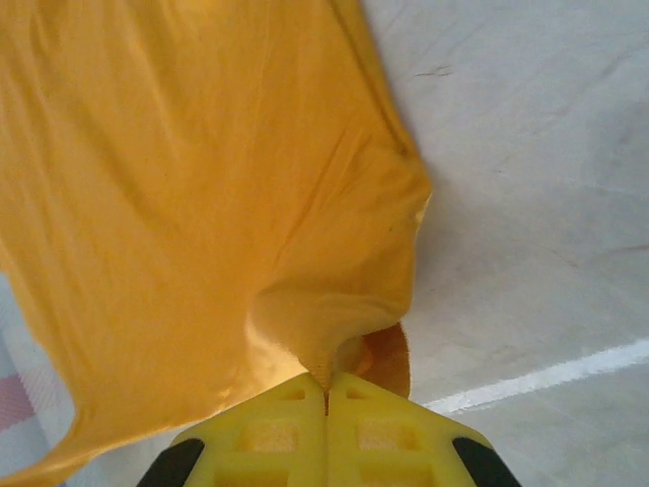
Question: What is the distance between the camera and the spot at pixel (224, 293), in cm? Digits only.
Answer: 29.3

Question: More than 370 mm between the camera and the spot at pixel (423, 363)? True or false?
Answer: false

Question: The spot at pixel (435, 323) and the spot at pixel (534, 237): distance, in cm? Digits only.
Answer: 6.5

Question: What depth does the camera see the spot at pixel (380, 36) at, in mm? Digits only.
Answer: 192

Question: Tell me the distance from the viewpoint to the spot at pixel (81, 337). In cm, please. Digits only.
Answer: 47.8

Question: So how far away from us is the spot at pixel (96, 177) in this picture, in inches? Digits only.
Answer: 14.3

